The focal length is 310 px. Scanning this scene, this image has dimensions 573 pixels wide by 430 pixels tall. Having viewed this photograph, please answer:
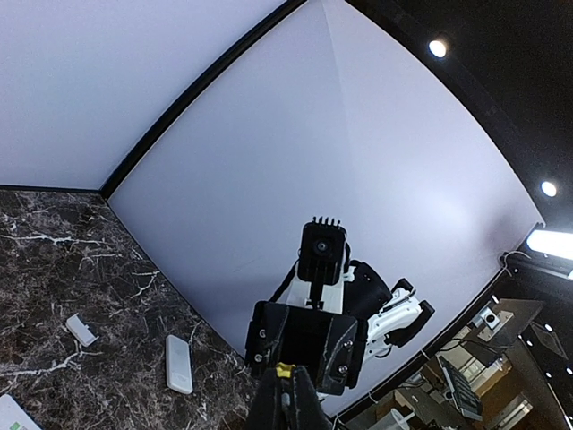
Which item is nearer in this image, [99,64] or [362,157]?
[99,64]

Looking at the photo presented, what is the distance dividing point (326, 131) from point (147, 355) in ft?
2.235

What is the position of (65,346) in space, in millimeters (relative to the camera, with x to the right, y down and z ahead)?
(-330, 201, 367)

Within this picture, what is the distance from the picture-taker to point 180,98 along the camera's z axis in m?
0.823

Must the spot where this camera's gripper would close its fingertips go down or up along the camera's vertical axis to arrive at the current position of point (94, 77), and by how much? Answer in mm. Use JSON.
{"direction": "up", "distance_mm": 338}

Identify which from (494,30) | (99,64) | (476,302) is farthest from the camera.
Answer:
(494,30)

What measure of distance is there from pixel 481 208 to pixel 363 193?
35.3cm

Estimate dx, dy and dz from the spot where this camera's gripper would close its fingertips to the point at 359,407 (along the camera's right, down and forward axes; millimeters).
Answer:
(241, 522, 692)

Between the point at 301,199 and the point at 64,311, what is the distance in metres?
0.611

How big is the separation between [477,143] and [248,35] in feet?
2.401

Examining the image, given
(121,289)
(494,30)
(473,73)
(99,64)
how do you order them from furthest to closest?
(473,73) → (494,30) → (121,289) → (99,64)

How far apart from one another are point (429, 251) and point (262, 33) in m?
0.783

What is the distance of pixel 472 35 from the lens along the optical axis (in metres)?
1.723

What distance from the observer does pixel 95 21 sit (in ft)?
1.316

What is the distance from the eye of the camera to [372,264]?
0.784m

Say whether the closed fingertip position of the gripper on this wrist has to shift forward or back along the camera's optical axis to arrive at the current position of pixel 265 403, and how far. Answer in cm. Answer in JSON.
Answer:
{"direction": "back", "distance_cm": 2.3}

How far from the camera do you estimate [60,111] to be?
1.629ft

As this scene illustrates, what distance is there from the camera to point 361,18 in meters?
0.763

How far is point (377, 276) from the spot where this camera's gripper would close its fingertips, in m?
0.253

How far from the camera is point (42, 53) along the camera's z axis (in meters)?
0.359

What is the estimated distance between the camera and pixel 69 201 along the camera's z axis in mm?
641

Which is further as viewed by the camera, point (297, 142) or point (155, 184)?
point (155, 184)

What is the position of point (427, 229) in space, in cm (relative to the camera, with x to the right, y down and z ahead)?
(40.1, 3.7, 76.3)

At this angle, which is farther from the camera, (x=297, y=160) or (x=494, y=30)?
(x=494, y=30)

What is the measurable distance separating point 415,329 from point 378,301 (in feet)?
0.871

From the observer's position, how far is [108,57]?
1.637ft

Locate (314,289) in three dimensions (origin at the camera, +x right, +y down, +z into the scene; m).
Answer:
(0.032, 0.065, 0.267)
